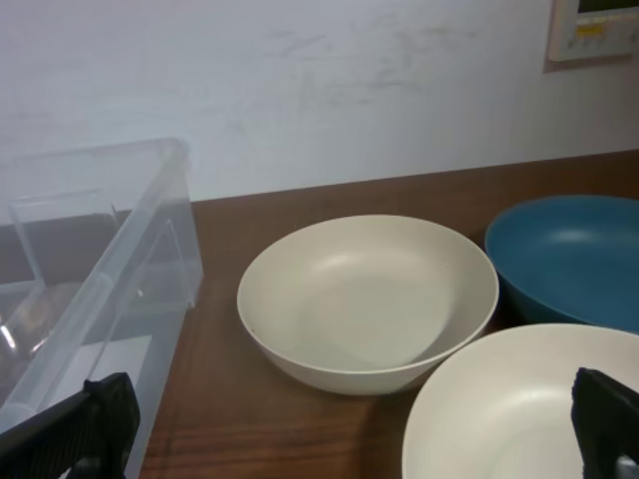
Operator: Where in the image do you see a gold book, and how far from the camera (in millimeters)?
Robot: no gold book in view
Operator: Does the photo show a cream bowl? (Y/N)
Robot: Y
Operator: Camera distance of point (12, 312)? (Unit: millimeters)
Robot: 425
